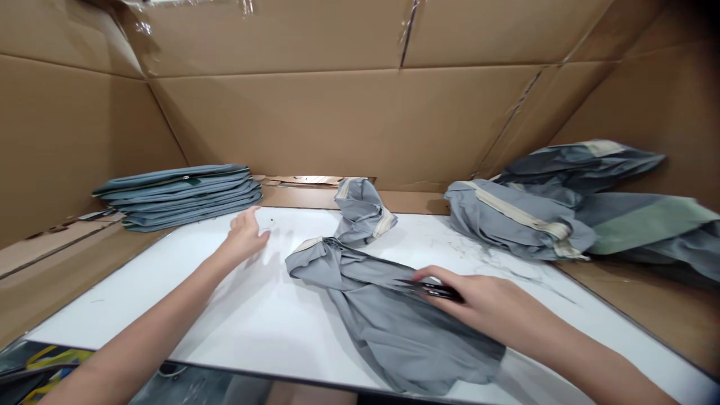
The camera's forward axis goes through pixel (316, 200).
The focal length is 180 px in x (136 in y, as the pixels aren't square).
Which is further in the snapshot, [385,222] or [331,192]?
[331,192]

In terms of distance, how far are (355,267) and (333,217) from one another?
21.9cm

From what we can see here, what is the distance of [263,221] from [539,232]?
0.595m

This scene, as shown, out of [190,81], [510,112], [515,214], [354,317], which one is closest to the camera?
[354,317]

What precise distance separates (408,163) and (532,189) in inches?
12.11

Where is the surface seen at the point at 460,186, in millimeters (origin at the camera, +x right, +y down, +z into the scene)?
(381, -50, 467)

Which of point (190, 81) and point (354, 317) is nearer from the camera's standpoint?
point (354, 317)

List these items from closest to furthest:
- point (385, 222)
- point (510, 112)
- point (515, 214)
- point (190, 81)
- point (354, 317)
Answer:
point (354, 317) < point (385, 222) < point (515, 214) < point (510, 112) < point (190, 81)

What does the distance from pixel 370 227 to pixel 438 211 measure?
301 mm

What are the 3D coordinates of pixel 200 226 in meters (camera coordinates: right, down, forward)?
(-0.314, 0.090, 0.475)

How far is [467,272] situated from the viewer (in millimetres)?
318

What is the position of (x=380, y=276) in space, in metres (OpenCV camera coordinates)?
(0.094, 0.147, 0.259)

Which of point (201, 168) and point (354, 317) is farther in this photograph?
point (201, 168)

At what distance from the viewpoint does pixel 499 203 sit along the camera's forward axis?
16.46 inches

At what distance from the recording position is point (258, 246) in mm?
291

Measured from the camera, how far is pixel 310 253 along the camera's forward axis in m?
0.294

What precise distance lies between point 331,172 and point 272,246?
405 mm

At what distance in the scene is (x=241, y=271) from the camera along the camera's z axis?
32.6 cm

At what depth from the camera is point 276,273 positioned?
1.044ft

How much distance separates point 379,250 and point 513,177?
19.55 inches

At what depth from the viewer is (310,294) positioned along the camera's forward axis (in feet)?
0.919

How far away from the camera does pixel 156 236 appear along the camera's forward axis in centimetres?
42.6

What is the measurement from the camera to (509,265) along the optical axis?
0.326 meters
